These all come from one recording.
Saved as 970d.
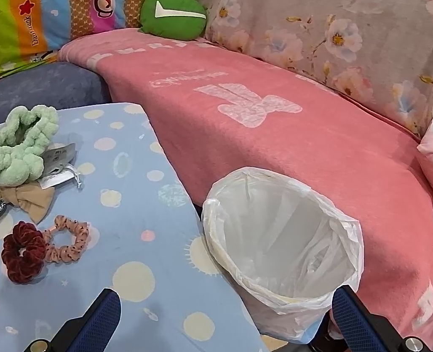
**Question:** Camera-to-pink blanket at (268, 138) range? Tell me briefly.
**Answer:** That's 21.1 in.

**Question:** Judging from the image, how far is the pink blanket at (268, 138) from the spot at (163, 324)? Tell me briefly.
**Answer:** Somewhere around 16.2 in.

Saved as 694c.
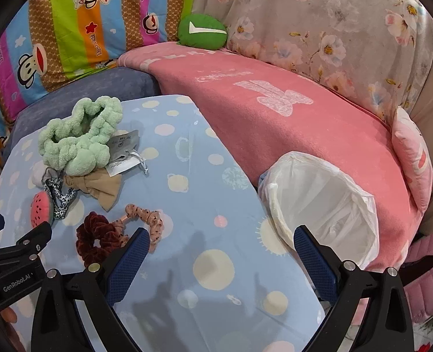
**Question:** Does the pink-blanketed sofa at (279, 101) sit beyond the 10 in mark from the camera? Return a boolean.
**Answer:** true

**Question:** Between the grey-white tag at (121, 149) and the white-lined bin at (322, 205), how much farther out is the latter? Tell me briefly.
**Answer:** About 3.9 in.

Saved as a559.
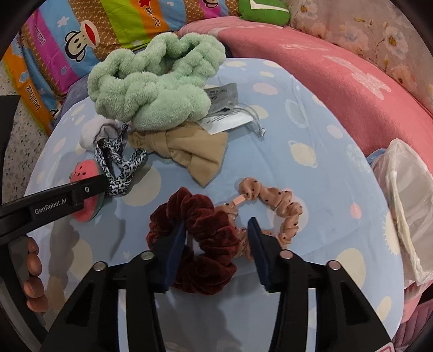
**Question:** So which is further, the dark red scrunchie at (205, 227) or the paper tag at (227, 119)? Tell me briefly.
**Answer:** The paper tag is further.

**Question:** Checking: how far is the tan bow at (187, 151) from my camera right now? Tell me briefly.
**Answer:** It's about 6.5 in away.

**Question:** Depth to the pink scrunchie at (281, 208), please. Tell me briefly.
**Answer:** I'd say 5.4 in.

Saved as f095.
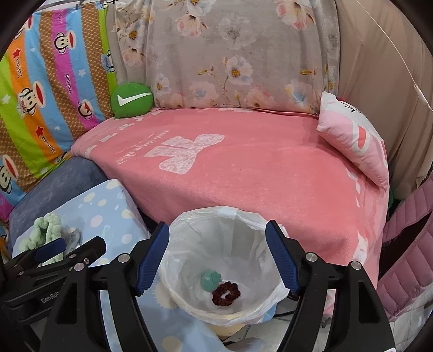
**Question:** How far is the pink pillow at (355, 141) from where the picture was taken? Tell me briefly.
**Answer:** Around 16.1 in.

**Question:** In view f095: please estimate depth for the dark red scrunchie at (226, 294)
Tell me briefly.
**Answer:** The dark red scrunchie at (226, 294) sits about 16.9 in away.

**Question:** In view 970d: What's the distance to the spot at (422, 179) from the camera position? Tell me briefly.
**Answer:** 23.0 in or so.

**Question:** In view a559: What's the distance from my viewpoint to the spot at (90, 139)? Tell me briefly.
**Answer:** Depth: 7.1 in.

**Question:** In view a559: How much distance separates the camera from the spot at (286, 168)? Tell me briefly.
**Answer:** About 6.7 in.

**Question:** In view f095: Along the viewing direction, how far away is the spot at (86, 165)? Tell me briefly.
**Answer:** I'd estimate 27.4 in.

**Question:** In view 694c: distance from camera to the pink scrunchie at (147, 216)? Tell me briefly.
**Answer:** About 8.8 in.

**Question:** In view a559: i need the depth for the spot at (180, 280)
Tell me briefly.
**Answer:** 4.2 in from the camera.

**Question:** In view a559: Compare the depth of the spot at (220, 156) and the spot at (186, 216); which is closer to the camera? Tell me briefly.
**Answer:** The spot at (186, 216) is nearer.

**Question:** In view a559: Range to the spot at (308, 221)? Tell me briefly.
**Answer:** Looks like 5.5 in.

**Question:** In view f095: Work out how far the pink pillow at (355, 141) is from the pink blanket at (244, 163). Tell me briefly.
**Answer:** About 15.6 in, straight-line.

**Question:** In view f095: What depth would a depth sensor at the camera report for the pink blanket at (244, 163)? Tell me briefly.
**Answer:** Close to 19.1 in.

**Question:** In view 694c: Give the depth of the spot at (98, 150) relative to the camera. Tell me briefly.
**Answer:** Roughly 8.8 in from the viewpoint.

